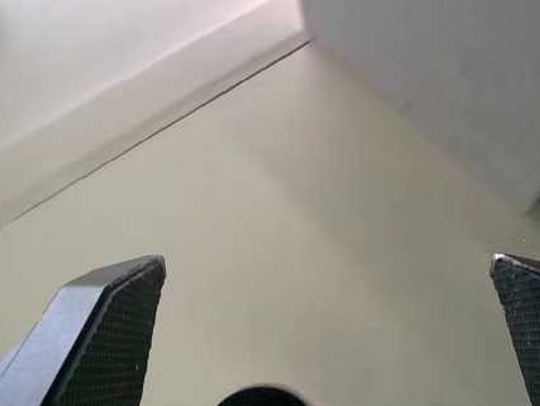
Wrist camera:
The surface at <338, 73> appears at a camera distance of 329 millimeters.
The camera sees the surface at <74, 192> at a depth of 311 millimeters.
Between the surface at <268, 84> and the surface at <137, 353>, the one more in the foreground is the surface at <137, 353>.
The surface at <264, 63> is at a depth of 343 millimeters.
The surface at <53, 316> lies at roughly 70 millimeters from the camera.
From where the picture was taken, the surface at <83, 333> is about 67 millimeters away.
